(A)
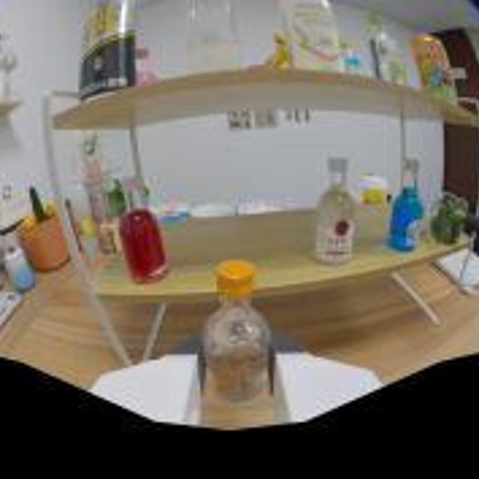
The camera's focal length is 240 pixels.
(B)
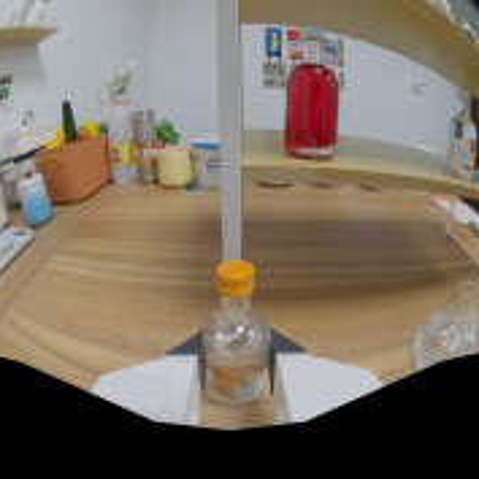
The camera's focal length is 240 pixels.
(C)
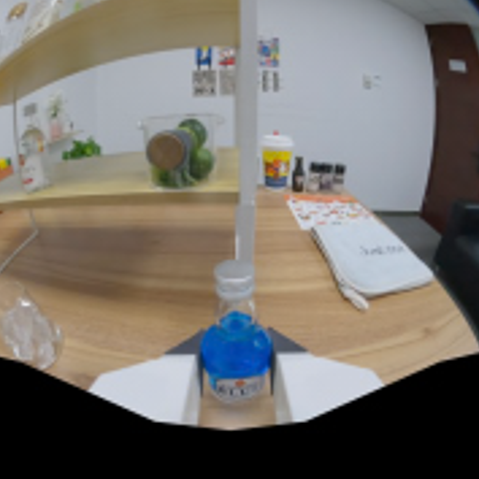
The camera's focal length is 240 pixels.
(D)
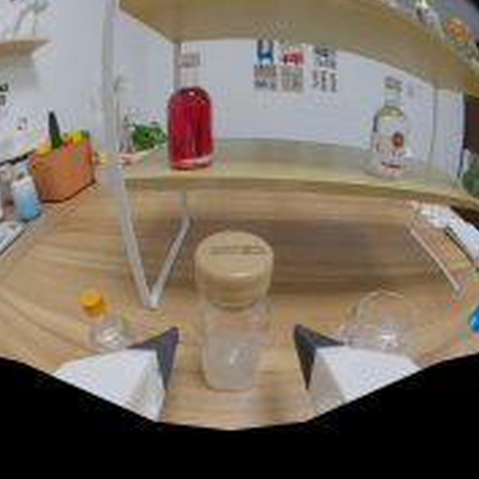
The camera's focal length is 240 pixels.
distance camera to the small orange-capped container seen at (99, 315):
145 millimeters
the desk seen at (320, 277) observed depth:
315 millimeters
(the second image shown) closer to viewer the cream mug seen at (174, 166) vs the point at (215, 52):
the cream mug seen at (174, 166)
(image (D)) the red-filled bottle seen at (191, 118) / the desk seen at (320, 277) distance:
260 millimeters
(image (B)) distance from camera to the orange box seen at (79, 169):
446 millimeters
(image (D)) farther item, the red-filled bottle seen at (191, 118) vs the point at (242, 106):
the point at (242, 106)
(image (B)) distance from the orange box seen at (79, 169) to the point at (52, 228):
162 millimeters
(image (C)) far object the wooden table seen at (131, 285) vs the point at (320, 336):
the wooden table seen at (131, 285)
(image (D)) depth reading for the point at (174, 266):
330 millimeters
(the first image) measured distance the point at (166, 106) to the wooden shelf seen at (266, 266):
180 millimeters
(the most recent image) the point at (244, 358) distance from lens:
139 millimeters
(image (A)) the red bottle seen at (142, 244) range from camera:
197 millimeters
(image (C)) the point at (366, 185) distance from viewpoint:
2099 millimeters
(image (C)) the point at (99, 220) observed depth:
473 millimeters
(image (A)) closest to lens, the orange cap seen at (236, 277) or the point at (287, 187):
the orange cap seen at (236, 277)
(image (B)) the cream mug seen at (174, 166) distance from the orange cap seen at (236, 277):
491 millimeters
